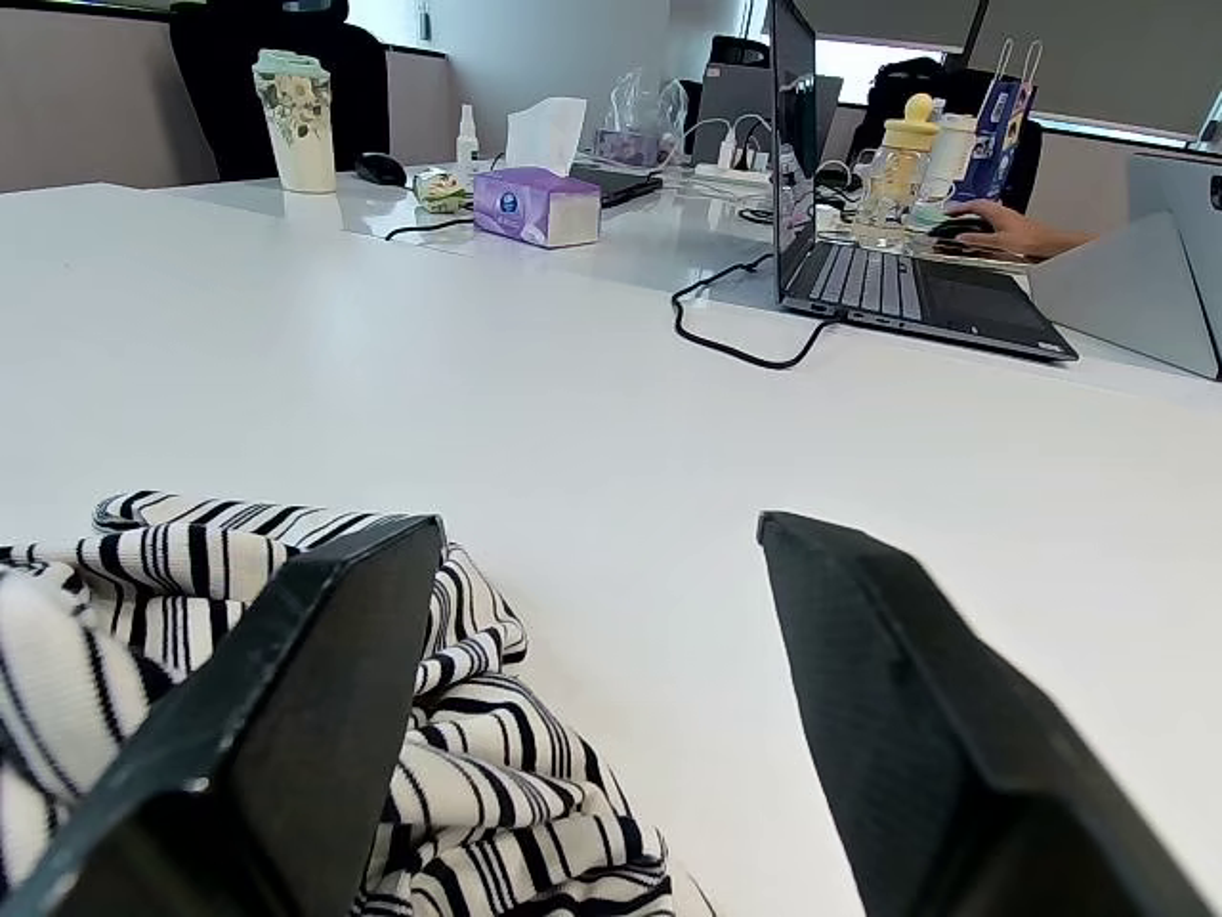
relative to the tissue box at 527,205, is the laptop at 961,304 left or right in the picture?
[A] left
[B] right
[B] right
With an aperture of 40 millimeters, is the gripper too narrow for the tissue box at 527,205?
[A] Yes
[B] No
[A] Yes
